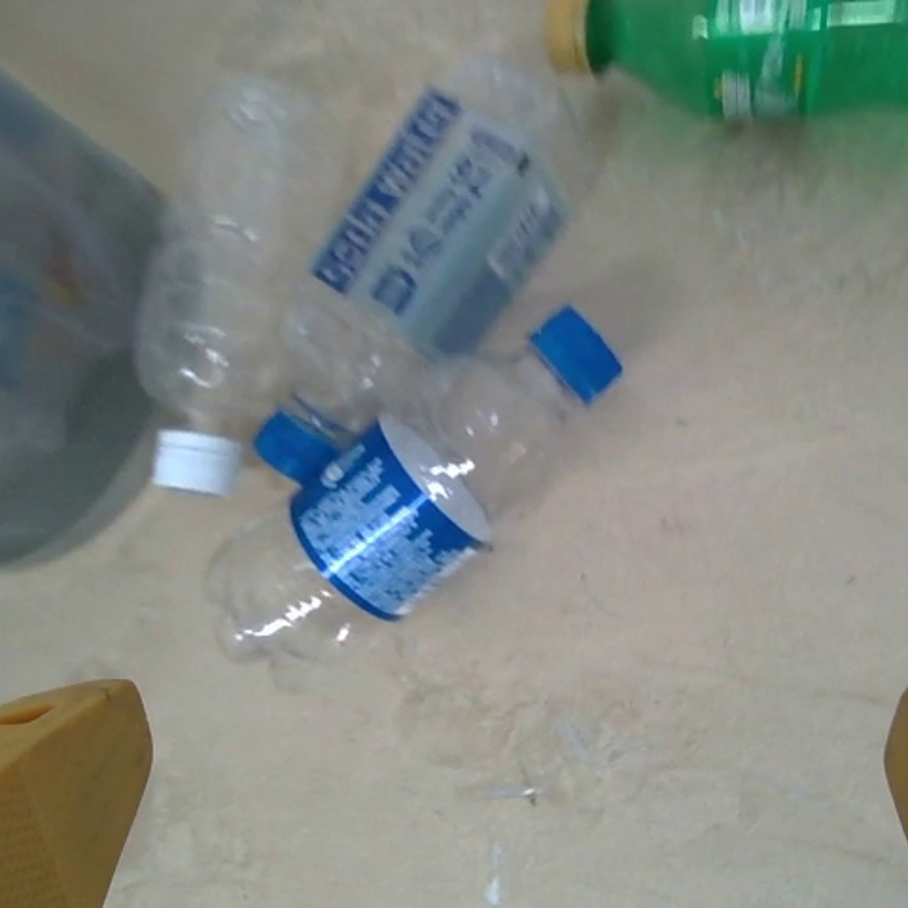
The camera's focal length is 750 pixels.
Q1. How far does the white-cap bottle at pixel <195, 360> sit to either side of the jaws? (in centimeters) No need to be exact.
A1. Left: 12 centimeters.

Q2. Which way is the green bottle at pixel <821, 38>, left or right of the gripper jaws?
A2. Right.

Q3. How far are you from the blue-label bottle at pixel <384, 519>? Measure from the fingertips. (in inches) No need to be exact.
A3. About 5 inches.

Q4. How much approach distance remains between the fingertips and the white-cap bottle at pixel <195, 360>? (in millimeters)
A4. About 193 millimeters.

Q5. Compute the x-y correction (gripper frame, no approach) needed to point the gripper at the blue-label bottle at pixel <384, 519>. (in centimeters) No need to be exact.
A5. Left: 4 centimeters / down: 5 centimeters.

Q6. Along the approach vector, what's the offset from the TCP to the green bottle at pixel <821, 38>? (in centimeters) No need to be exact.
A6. About 18 centimeters.

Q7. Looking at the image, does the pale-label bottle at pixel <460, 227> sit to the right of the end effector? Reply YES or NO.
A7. NO.

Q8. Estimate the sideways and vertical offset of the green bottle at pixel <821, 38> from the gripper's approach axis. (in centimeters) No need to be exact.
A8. Right: 9 centimeters / up: 8 centimeters.

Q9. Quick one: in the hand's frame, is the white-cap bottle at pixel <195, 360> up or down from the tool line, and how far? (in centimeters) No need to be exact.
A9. Down: 2 centimeters.

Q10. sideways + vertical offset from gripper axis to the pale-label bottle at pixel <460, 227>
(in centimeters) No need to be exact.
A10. Left: 2 centimeters / up: 3 centimeters.

